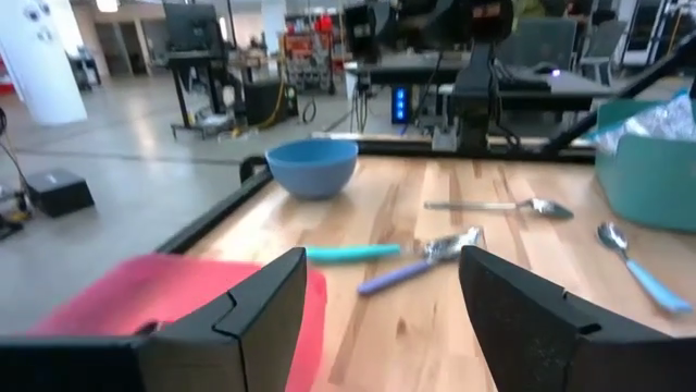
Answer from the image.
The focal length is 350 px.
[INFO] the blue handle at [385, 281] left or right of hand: right
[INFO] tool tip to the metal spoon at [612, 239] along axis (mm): 273
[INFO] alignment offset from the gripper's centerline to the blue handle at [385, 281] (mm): right: 24 / down: 148
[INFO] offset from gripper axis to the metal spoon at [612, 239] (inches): right: 11.6 / down: 5.0
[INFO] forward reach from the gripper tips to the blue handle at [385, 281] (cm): 21.6
